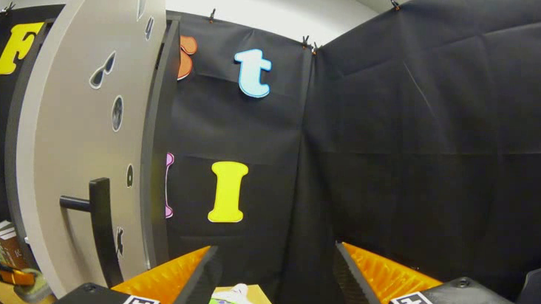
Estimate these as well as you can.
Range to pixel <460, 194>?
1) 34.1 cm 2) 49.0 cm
2
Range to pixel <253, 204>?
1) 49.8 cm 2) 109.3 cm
2
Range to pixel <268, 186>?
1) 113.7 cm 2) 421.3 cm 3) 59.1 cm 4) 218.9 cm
1
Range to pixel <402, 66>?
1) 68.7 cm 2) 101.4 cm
1
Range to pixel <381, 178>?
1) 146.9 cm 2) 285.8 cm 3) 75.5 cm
3
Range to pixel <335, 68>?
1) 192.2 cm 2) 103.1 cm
2
